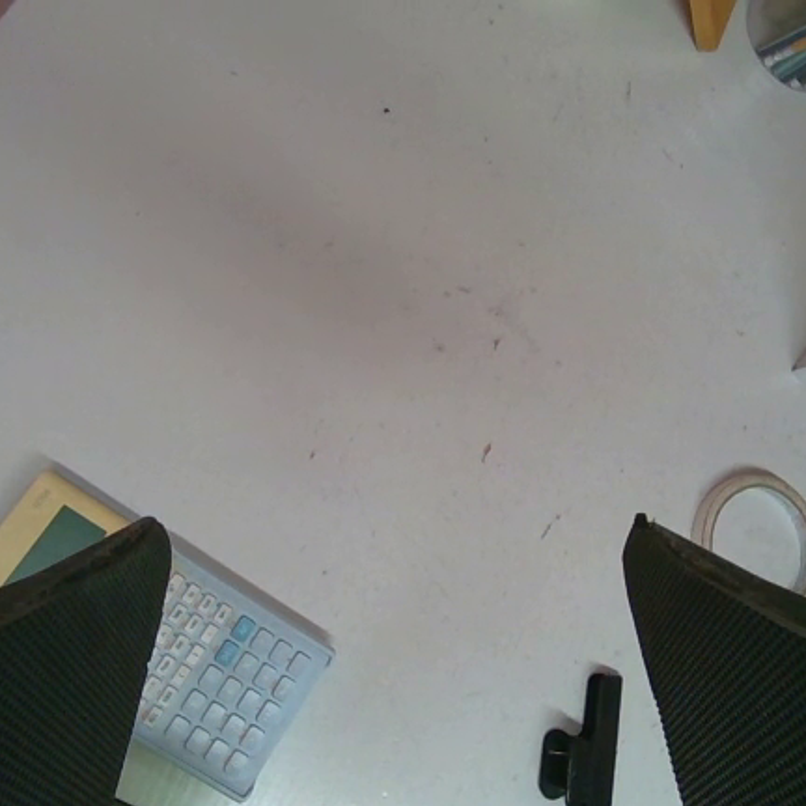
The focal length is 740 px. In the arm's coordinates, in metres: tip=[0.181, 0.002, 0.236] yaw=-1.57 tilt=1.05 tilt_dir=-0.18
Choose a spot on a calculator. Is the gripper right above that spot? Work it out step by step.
Calculator: at (236, 667)
Going straight down, the gripper lands at: (258, 546)
Offset right in the picture ≈ -0.010 m
Offset up in the picture ≈ -0.057 m
Picture right, in the arm's axes = (cos(yaw), sin(yaw)) = (cos(-1.57), sin(-1.57)) = (0.001, -1.000)
Picture up, in the arm's axes = (-sin(yaw), cos(yaw)) = (1.000, 0.001)
Move = offset right · picture right + offset up · picture up = -0.010 · (0.001, -1.000) + (-0.057) · (1.000, 0.001) = (-0.057, 0.010) m
Target = tip + move = (0.181, 0.002) + (-0.057, 0.010) = (0.124, 0.012) m
Length of the move = √((-0.057)² + 0.010²) = 0.058 m
Lined up (within 0.02 m)? 0.058 ≥ 0.02, so no
